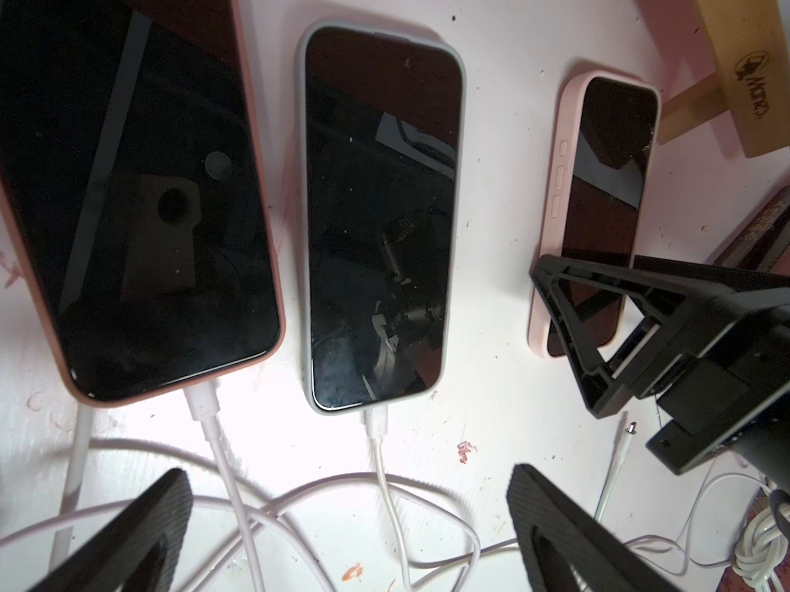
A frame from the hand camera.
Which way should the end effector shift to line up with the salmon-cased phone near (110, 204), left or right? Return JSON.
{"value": "left"}
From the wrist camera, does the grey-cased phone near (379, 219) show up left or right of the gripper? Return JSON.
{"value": "right"}
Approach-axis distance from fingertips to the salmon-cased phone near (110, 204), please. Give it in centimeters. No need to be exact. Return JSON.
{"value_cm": 4}
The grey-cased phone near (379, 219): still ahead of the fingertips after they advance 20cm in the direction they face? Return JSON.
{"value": false}
